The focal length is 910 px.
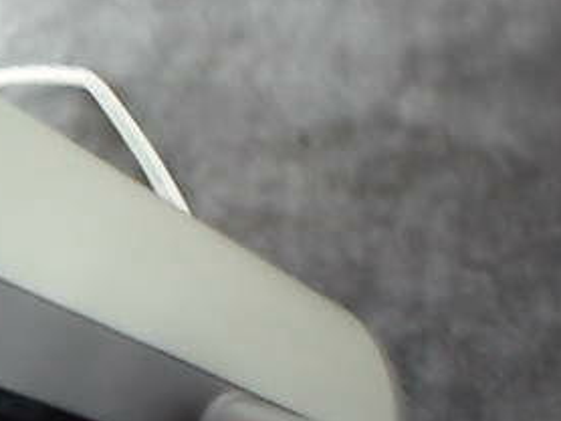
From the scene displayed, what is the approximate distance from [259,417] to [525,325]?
0.284 ft

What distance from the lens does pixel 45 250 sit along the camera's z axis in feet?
0.417

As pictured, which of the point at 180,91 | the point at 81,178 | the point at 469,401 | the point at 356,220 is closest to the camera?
the point at 81,178

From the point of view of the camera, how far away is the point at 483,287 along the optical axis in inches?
8.82

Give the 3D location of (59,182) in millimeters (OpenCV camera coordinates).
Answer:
(-33, -4, 133)

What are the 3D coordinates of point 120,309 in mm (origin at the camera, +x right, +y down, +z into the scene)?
(-24, 15, 135)

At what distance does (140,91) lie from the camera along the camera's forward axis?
0.361 meters

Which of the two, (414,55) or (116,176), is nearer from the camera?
(116,176)

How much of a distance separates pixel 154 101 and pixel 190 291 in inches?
8.39

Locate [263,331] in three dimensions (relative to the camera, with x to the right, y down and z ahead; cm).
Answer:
(-0.3, 2.2, 16.1)

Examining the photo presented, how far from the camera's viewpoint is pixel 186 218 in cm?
15.6

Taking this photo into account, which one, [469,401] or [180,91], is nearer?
[469,401]

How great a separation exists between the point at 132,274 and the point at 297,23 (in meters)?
0.193

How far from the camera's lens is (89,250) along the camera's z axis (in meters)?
0.133

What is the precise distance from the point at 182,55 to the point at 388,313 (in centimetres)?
15.8

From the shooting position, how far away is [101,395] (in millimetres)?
133

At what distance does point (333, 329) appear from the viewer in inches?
7.10

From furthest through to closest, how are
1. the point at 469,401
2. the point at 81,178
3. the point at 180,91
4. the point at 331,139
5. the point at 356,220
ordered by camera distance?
the point at 180,91
the point at 331,139
the point at 356,220
the point at 469,401
the point at 81,178

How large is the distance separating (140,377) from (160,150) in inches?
8.03

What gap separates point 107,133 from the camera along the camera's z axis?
36.2cm

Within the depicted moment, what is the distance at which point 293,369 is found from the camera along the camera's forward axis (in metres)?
0.165

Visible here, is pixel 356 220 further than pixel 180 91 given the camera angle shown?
No

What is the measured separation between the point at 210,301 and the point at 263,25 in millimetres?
194
